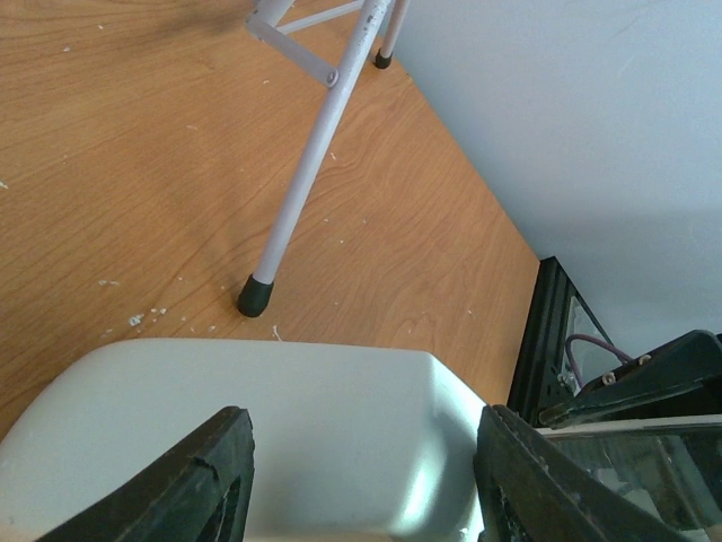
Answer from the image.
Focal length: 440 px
camera range gap point x=557, y=234 over point x=568, y=34 (millimeters): 147
camera range gap point x=530, y=103 over point x=322, y=515 (millimeters): 501
camera range gap point x=263, y=133 over point x=105, y=234 (millimeters): 114
